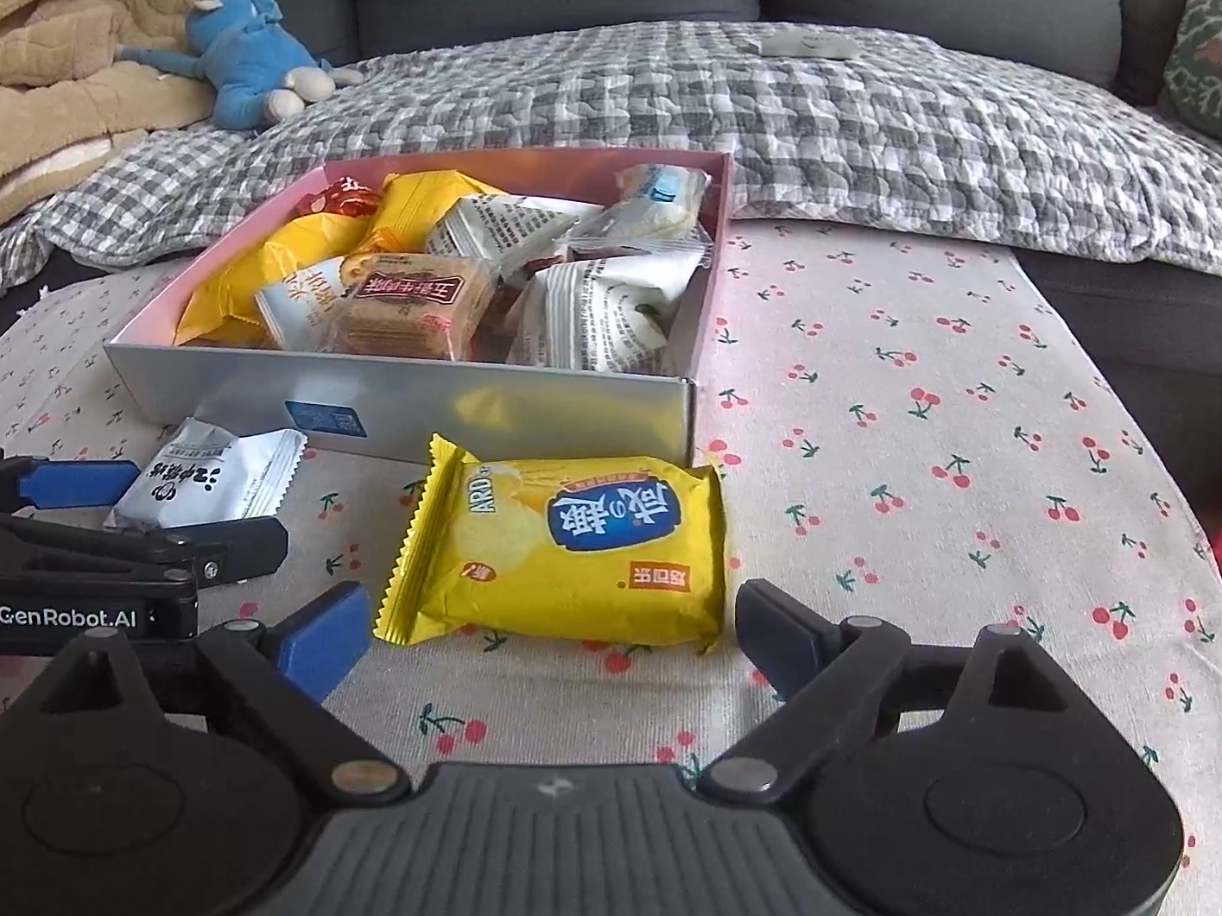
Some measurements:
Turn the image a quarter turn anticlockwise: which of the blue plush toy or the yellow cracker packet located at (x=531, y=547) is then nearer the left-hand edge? The blue plush toy
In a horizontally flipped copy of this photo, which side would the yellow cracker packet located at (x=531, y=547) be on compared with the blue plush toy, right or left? Left
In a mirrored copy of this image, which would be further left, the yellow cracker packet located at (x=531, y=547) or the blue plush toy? The yellow cracker packet
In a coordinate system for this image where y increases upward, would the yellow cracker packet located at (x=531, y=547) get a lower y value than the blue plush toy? Yes
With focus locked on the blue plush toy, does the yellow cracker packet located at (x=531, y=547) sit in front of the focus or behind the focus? In front of the focus
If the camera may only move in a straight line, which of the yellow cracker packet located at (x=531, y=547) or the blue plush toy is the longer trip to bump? The blue plush toy
